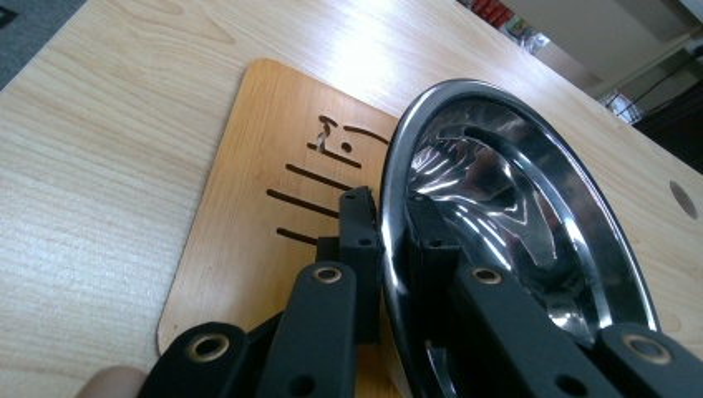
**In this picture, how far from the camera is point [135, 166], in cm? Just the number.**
12.6

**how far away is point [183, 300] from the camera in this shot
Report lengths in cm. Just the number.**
11.2

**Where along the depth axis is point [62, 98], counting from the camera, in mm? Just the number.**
124

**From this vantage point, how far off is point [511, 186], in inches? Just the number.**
7.4

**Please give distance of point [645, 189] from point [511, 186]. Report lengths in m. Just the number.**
0.277

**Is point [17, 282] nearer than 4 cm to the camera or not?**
No.

